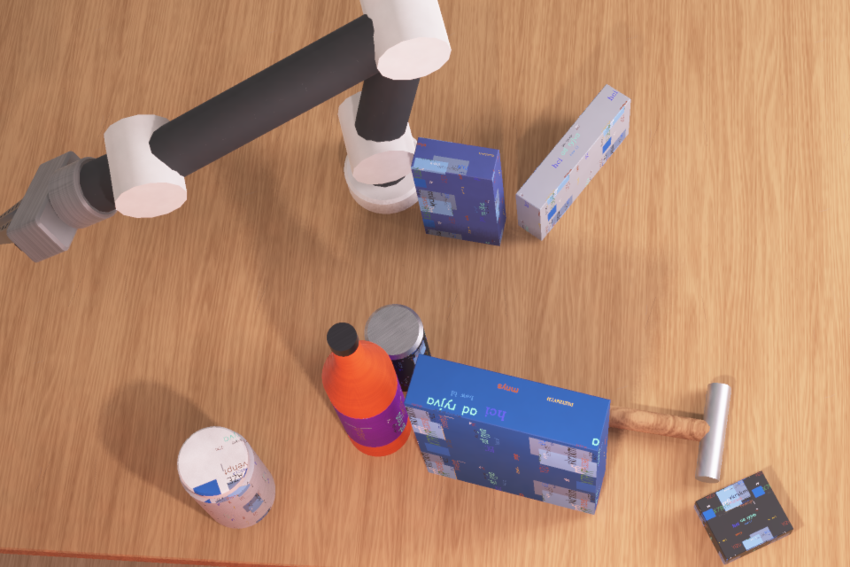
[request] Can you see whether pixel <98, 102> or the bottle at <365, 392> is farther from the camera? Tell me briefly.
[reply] Pixel <98, 102>, it's more distant.
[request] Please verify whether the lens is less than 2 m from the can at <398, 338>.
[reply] yes
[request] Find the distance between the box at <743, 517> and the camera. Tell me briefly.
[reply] It's about 1.62 m away.
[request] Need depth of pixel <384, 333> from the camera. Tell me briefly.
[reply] It's roughly 1.64 m from the lens.
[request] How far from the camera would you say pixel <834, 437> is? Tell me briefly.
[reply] Estimated at 1.67 m.
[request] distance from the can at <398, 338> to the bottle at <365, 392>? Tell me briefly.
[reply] That's roughly 0.12 m.
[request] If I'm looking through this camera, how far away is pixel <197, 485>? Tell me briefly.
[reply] Close to 1.57 m.
